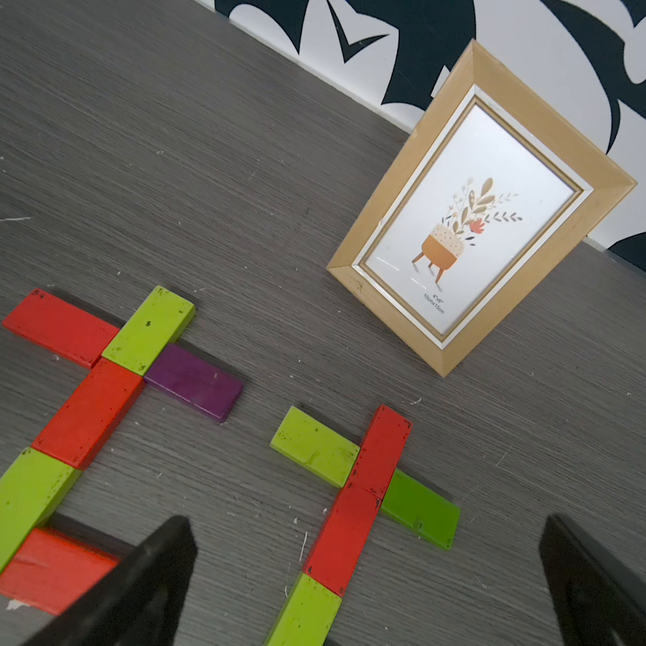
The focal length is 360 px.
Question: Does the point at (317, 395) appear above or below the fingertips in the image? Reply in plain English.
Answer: The point at (317, 395) appears above the fingertips in the image.

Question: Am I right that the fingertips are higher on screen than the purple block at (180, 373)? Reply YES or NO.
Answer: NO.

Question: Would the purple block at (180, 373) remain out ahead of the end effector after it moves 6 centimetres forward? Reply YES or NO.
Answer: YES

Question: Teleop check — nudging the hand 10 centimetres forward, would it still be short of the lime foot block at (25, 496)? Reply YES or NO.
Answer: NO

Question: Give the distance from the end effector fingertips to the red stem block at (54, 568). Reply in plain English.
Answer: Straight-line range from the fingertips to the red stem block at (54, 568): 21.2 centimetres.

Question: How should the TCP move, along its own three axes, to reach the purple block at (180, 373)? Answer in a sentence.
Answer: You'd move 13.7 centimetres to the left, 5.2 centimetres down and 14.8 centimetres forward.

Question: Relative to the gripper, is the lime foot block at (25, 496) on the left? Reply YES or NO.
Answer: YES

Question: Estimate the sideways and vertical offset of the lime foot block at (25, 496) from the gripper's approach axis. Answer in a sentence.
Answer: Move the gripper 19.7 centimetres to the left and 8.2 centimetres down.

